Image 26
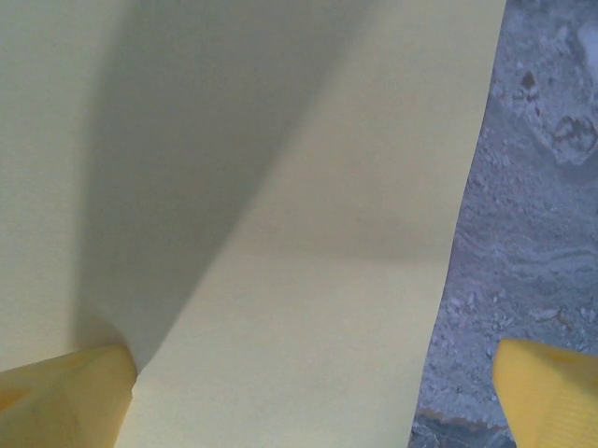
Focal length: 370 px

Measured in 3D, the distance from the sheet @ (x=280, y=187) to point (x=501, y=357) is 2.7 inches.
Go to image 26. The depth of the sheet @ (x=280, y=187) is 3.8 inches.
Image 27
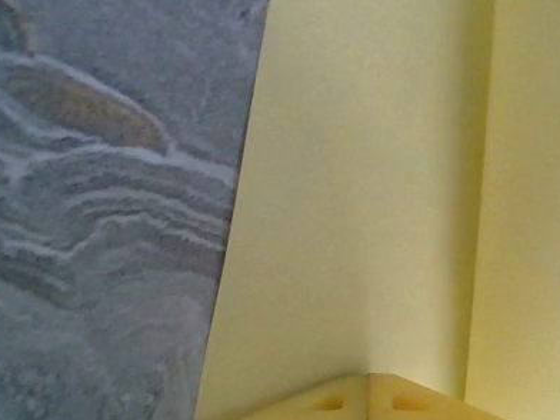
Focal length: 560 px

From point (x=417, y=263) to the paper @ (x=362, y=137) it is 1.0 inches.
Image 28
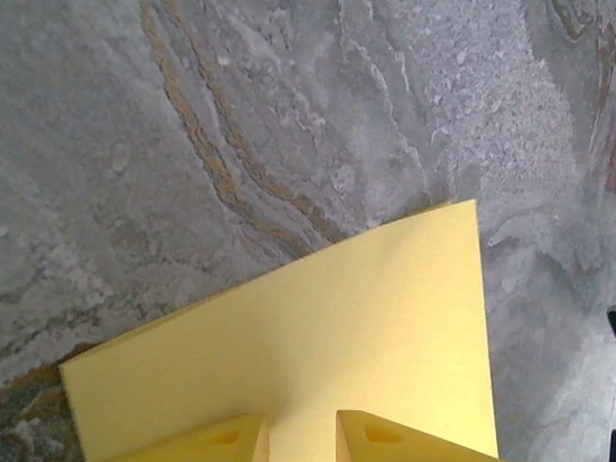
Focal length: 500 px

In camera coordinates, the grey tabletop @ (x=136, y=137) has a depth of 2.7 inches.
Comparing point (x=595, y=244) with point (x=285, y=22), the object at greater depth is point (x=595, y=244).
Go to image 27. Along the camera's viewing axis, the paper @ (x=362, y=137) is 3.0 inches out.
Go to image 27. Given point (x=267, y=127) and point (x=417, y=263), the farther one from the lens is point (x=417, y=263).
